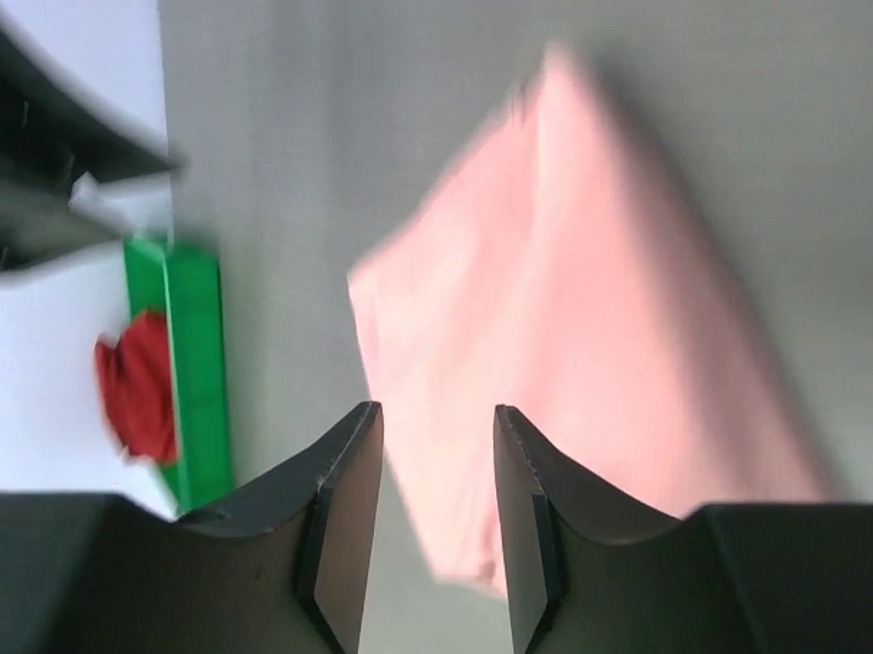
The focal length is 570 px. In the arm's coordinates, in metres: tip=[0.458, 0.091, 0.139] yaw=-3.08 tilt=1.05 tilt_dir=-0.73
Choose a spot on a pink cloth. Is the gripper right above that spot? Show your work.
Pink cloth: pixel (554, 286)
Going straight down, the gripper lands at: (635, 361)
Error right in the image ≈ -0.036 m
Error up in the image ≈ 0.024 m
Image right, in the arm's axes = (cos(yaw), sin(yaw)) = (cos(-3.08), sin(-3.08)) = (-0.998, -0.062)
Image up, in the arm's axes = (-sin(yaw), cos(yaw)) = (0.062, -0.998)
Move = error right * image right + error up * image up = -0.036 * (-0.998, -0.062) + 0.024 * (0.062, -0.998) = (0.037, -0.022) m
Target = tip + move = (0.458, 0.091) + (0.037, -0.022) = (0.495, 0.069) m
Distance to move = sqrt(0.037^2 + (-0.022)^2) = 0.043 m
Lined up (within 0.02 m)? 0.043 >= 0.02, so no
